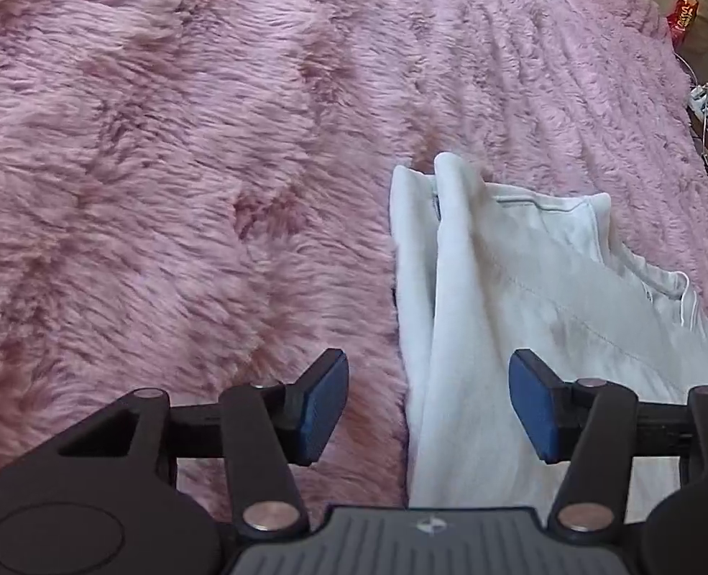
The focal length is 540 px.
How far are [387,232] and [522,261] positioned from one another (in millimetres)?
92

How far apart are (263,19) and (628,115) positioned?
2.138 ft

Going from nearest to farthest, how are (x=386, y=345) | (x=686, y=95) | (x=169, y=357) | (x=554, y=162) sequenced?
(x=169, y=357)
(x=386, y=345)
(x=554, y=162)
(x=686, y=95)

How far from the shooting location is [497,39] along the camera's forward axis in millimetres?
459

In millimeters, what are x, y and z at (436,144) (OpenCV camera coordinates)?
(43, -76, 276)

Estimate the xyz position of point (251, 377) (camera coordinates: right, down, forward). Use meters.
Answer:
(-0.030, 0.027, 0.155)

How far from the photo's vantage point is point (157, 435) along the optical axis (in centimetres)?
8.4

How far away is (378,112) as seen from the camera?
249mm

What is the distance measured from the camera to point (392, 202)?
8.78 inches

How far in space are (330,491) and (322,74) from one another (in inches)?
6.98

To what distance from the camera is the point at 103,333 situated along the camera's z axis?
0.430 feet

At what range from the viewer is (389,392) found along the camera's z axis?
0.183 metres

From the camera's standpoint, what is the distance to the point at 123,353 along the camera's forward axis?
13.3 centimetres

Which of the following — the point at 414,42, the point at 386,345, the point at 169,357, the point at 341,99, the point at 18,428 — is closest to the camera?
the point at 18,428

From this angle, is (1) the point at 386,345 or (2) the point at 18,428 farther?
(1) the point at 386,345

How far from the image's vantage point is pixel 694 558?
0.046 metres

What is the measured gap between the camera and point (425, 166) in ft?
0.854

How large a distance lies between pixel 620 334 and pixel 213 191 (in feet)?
0.845

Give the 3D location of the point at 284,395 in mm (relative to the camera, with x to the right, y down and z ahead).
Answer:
(-15, 22, 109)

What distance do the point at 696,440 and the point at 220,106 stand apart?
182mm

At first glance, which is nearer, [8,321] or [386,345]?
[8,321]

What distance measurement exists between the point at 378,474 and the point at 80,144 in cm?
13.8

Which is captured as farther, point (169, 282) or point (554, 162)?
point (554, 162)
